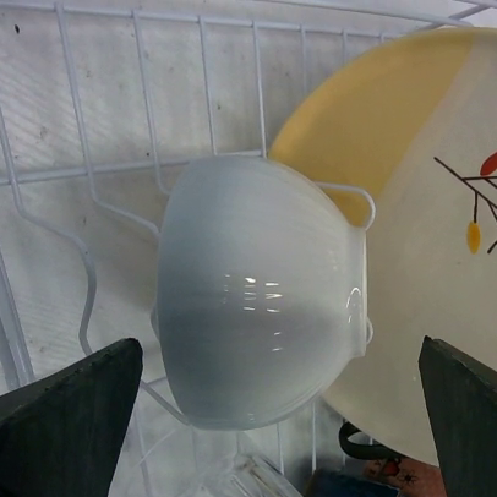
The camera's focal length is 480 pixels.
The side offset from the fingertips to the dish rack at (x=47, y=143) works out to 10.3cm to the left.
Laterally, the white bowl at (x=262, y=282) lies away from the gripper tips by 0.4cm to the left.
Measured along the approach axis, the fingertips are short of the white bowl by 2.7cm.
